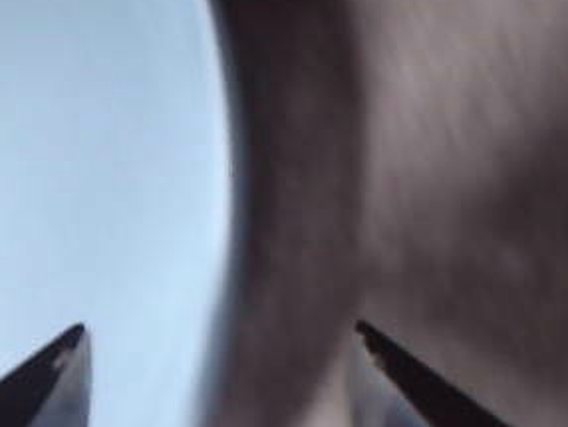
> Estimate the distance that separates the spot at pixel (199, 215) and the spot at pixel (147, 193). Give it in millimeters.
13 millimeters.
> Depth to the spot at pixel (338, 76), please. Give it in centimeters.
15.7 centimeters.
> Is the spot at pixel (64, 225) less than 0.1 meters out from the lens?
No.
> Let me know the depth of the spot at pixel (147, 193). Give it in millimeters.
170 millimeters.
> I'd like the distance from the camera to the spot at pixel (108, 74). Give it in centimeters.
17.5 centimeters.
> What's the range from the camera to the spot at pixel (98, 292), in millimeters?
175 millimeters.
